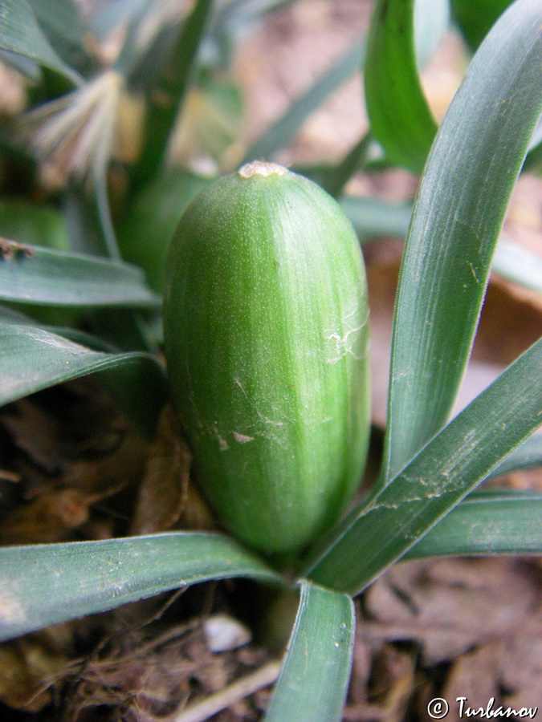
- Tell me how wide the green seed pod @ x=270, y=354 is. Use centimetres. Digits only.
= 1.2
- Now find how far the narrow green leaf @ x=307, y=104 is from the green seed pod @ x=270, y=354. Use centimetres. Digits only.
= 4.0
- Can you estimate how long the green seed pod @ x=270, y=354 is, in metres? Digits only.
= 0.024
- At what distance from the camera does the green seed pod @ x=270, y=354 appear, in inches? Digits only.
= 2.0
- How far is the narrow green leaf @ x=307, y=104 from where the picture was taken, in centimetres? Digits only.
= 8.4
